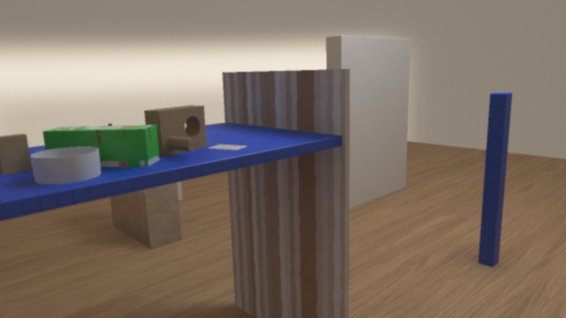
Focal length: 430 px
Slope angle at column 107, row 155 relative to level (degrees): 90
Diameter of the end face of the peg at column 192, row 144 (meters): 0.030
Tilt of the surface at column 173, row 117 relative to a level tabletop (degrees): 90
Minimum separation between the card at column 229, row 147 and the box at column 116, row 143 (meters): 0.155
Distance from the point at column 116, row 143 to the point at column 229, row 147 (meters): 0.289
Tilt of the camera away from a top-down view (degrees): 78
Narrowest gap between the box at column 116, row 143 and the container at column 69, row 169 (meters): 0.018
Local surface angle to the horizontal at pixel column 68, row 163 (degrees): 89
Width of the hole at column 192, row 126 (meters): 0.052
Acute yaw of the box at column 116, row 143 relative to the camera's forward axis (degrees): 86
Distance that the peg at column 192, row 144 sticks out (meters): 0.069
